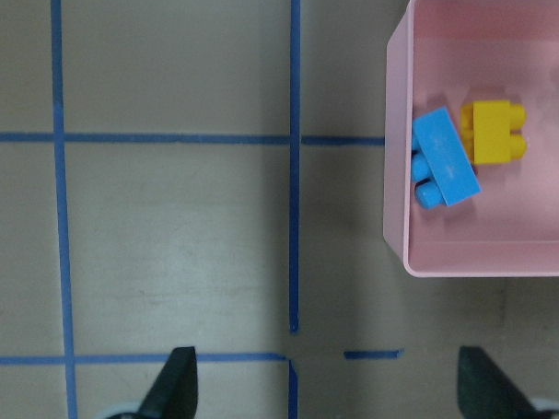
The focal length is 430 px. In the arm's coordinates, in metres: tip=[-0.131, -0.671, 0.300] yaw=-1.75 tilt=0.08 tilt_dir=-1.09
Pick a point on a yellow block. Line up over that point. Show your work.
Yellow block: pixel (490, 123)
Spot straight below the gripper: (292, 236)
Error right in the picture: about 0.195 m
Error up in the picture: about 0.113 m
Picture right, in the arm's axes = (cos(yaw), sin(yaw)) = (cos(-1.75), sin(-1.75)) = (-0.178, -0.984)
Picture up, in the arm's axes = (-sin(yaw), cos(yaw)) = (0.984, -0.178)
Move = error right * picture right + error up * picture up = 0.195 * (-0.178, -0.984) + 0.113 * (0.984, -0.178) = (0.076, -0.212) m
New position = tip + move = (-0.131, -0.671) + (0.076, -0.212) = (-0.055, -0.883) m
Length of the move = sqrt(0.076^2 + (-0.212)^2) = 0.225 m
Already lined up (within 0.02 m)? 0.225 >= 0.02, so no
